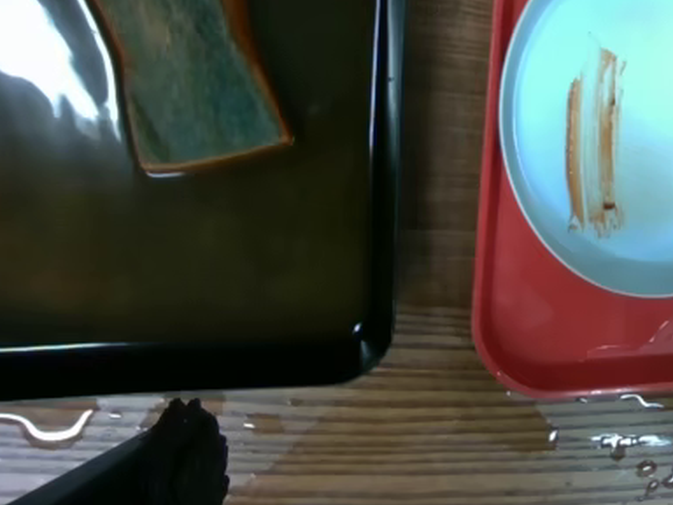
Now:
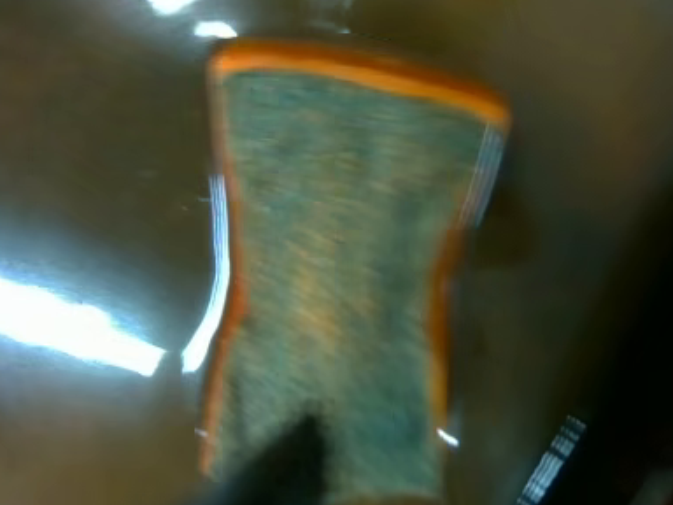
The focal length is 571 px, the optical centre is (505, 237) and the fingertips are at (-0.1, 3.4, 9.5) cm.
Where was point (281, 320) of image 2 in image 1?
[144, 47]
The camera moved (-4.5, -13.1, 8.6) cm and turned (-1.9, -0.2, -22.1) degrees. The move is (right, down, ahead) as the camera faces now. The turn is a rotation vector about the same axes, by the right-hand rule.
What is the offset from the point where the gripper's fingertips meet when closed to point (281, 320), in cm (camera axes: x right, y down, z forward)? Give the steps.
Same point in image 1: (144, 47)
Lens distortion: small
Corrected for the turn = (144, 47) rotated by (1.9, 0.2, 22.1) degrees = (244, -97)
Shift in y = -97 - 320 = -417 px
Pixels from centre = -97 - 237 = -334 px
Depth = (focal length · move down - pixels from centre · move ahead) / shift = (571 · (-13.1) - (-334) · 8.6) / (-417) = (-7480.1 - (-2872.4)) / (-417) = -4607.7 / (-417) = 11.0 cm
Right of the camera = (x - centre x) · depth / focal length = (281 - 505) · 11.0 / 571 = -4.3 cm
Down from the camera = (y - centre y) · depth / focal length = (320 - 237) · 11.0 / 571 = 1.6 cm
From the fingertips = (right, down, depth) - fingertips = (-4.3, 1.6, 11.0) - (-0.1, 3.4, 9.5) = (-4.2, -1.8, 1.5) cm
If I closed now, would that point be between the fingertips? no
